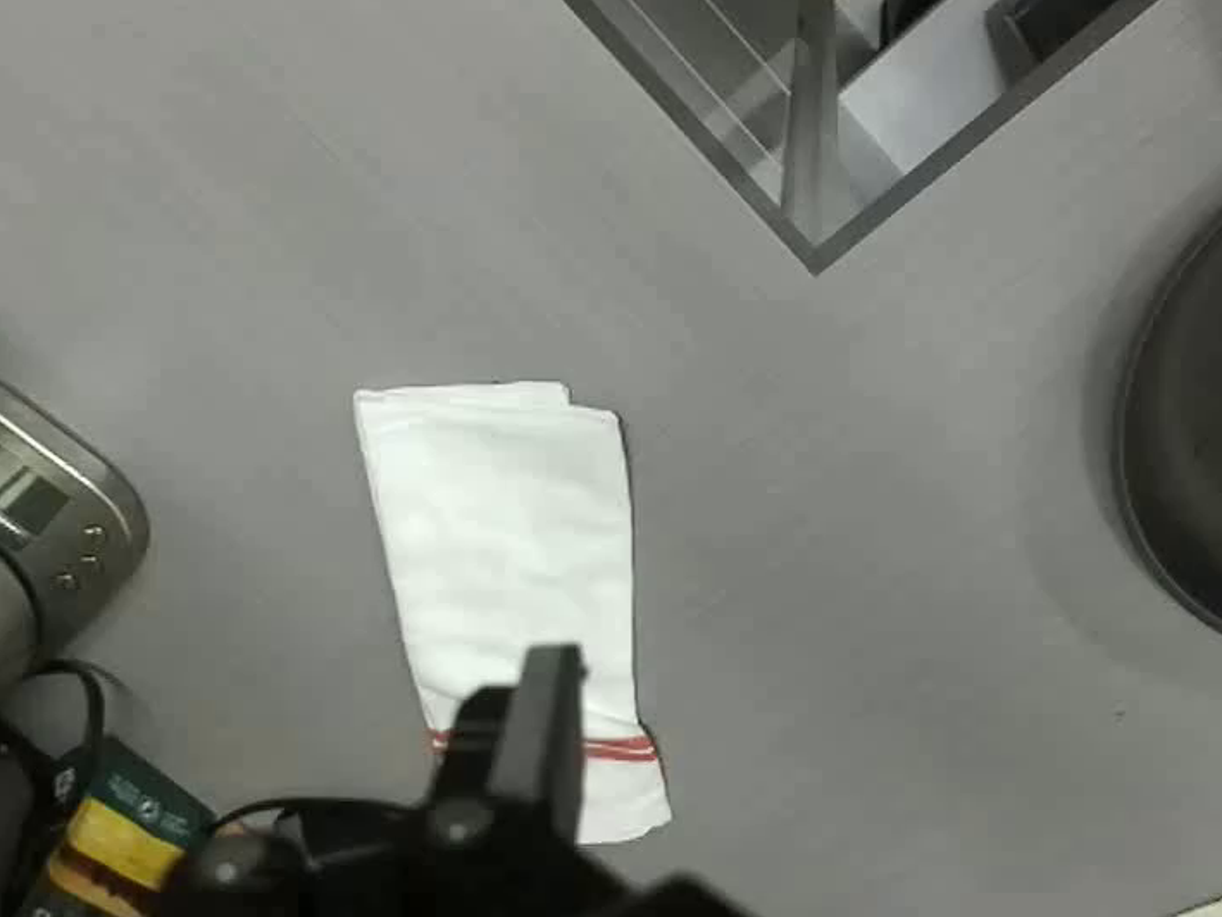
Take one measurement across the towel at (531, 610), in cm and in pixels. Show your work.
Actual size ≈ 15.1 cm
Edges: (403, 627), (632, 597)
Size in the image = √((632 - 403)² + (627 - 597)²) = 231 px
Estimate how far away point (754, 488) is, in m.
0.723
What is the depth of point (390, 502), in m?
0.753
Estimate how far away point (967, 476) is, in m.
0.703
